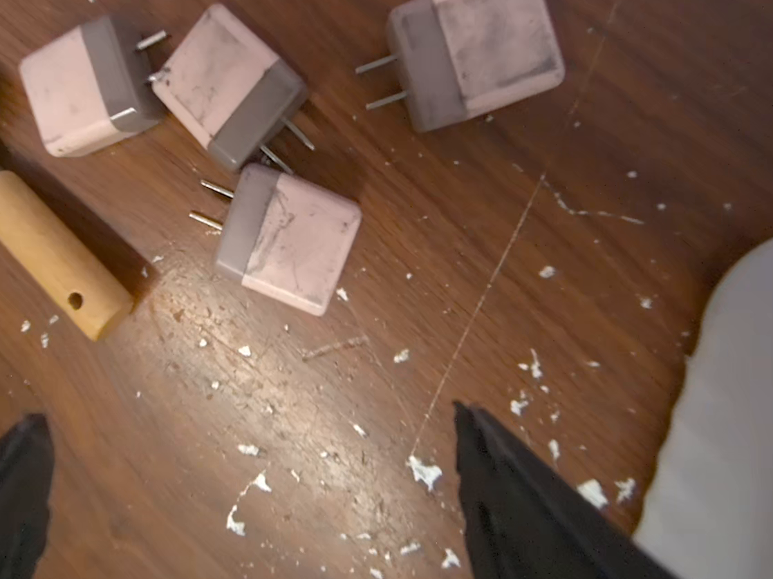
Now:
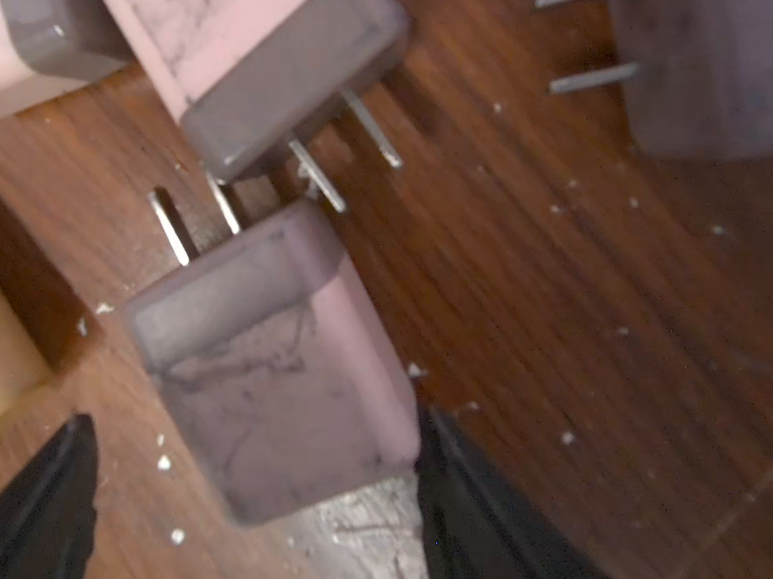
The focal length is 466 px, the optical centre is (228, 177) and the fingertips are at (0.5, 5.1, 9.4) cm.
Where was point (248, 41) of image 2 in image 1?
[234, 104]
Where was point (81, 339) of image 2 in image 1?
[145, 280]
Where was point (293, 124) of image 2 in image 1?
[261, 139]
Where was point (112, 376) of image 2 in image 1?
[167, 296]
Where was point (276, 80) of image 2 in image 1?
[248, 120]
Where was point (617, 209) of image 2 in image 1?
[413, 159]
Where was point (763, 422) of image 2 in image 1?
[488, 249]
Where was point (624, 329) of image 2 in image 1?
[425, 216]
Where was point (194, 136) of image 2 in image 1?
[215, 152]
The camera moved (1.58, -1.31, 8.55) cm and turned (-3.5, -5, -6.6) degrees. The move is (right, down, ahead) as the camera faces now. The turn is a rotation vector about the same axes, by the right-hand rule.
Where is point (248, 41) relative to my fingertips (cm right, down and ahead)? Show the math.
Same point in image 1: (234, 104)
Lens distortion: small
Corrected for the turn = (234, 104) rotated by (3.5, 5, 6.6) degrees = (285, 78)
Shift in x = 285 - 248 = 37 px
Pixels from centre = 285 - 228 = 57 px
Depth = (focal length · move right - pixels from centre · move ahead) / shift = (466 · 1.58 - 57 · 8.55) / 37 = (736.28 - 487.35) / 37 = 248.93 / 37 = 6.7 cm
Right of the camera ≈ 0.3 cm
Down from the camera ≈ -1.8 cm
From the fingertips = (right, down, depth) - fingertips = (0.3, -1.8, 6.7) - (0.5, 5.1, 9.4) = (-0.2, -6.9, -2.7) cm
Is that point where the fingertips would close? no
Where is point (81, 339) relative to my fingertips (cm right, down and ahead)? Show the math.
Same point in image 1: (145, 280)
Lens distortion: small
Corrected for the turn = (145, 280) rotated by (3.5, 5, 6.6) degrees = (178, 242)
Shift in x = 178 - 81 = 97 px
Pixels from centre = 178 - 228 = -50 px
Depth = (focal length · move right - pixels from centre · move ahead) / shift = (466 · 1.58 - (-50) · 8.55) / 97 = (736.28 - (-427.5)) / 97 = 1163.78 / 97 = 12.0 cm
Right of the camera ≈ -3.8 cm
Down from the camera ≈ 3.9 cm
From the fingertips = (right, down, depth) - fingertips = (-3.8, 3.9, 12.0) - (0.5, 5.1, 9.4) = (-4.3, -1.2, 2.6) cm
Is that point where the fingertips would close? no
